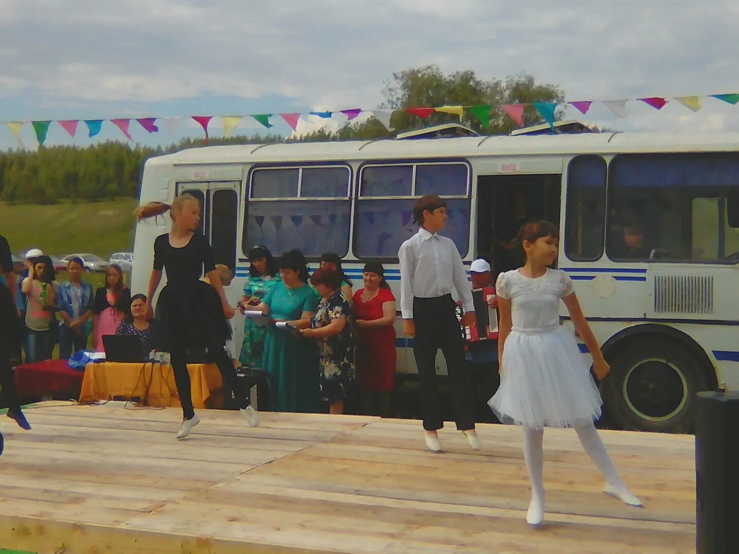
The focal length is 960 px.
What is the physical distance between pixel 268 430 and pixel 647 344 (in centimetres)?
416

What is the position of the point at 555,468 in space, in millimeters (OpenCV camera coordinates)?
(1167, 1196, 6003)

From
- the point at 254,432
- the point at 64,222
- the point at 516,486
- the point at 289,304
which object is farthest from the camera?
the point at 64,222

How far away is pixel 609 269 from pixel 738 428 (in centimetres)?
617

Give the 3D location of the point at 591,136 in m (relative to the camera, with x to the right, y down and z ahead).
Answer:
(2.34, -1.49, 10.06)

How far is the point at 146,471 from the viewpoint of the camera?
237 inches

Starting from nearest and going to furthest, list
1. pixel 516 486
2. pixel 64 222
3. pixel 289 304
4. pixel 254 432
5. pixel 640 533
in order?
pixel 640 533 < pixel 516 486 < pixel 254 432 < pixel 289 304 < pixel 64 222

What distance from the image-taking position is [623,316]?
9528 millimetres

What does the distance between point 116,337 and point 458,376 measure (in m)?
3.96

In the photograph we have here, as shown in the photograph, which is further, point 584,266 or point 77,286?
point 77,286

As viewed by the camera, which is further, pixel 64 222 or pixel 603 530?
pixel 64 222

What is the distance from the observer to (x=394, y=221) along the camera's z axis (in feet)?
34.9

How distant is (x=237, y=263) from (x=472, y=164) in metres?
3.08

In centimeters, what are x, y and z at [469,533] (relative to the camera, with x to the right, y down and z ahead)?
(48, 123, 461)

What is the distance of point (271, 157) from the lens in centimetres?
1126

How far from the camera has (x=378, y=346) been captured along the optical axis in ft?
30.9

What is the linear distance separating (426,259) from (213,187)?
566 cm

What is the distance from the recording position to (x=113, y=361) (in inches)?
363

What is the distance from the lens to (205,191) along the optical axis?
1162cm

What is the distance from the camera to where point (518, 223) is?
10.3 metres

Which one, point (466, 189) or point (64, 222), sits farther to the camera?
point (64, 222)

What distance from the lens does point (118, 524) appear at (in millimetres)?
4803

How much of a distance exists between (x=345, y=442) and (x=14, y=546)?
245cm
